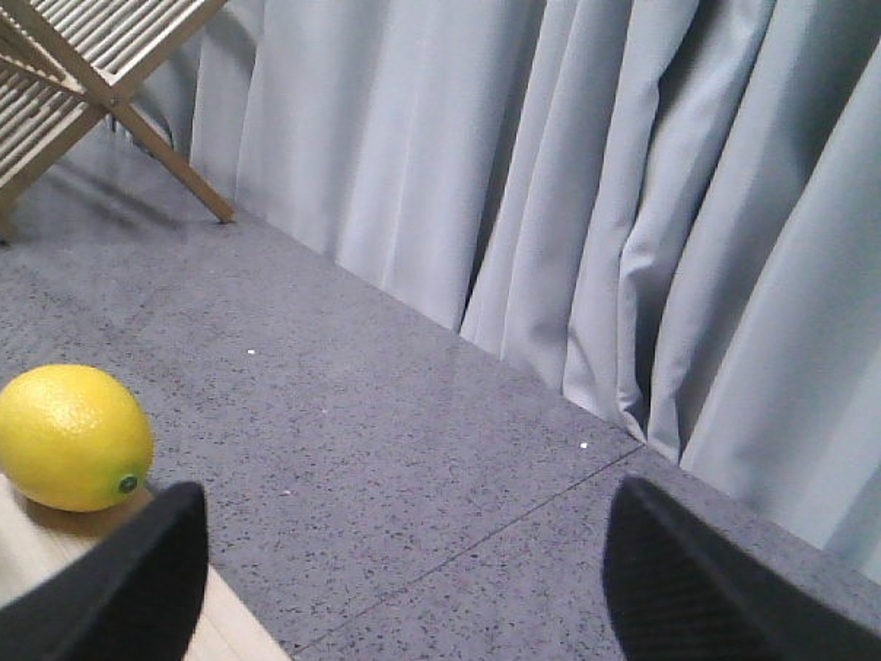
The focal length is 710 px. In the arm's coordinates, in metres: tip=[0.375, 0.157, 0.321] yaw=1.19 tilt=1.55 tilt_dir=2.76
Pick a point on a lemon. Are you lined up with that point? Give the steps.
Lemon: pixel (69, 434)
Spot straight below the gripper: below the image
Offset right in the image ≈ -0.138 m
Offset up in the image ≈ 0.186 m
Image right, in the arm's axes = (cos(yaw), sin(yaw)) = (cos(1.19), sin(1.19)) = (0.372, 0.928)
Image up, in the arm's axes = (-sin(yaw), cos(yaw)) = (-0.928, 0.372)
Move = offset right · image right + offset up · image up = -0.138 · (0.372, 0.928) + 0.186 · (-0.928, 0.372) = (-0.224, -0.059) m
Goal = tip + move = (0.375, 0.157) + (-0.224, -0.059) = (0.151, 0.098) m
Distance to move = √((-0.224)² + (-0.059)²) = 0.232 m
Lined up (within 0.02 m)? 0.232 ≥ 0.02, so no
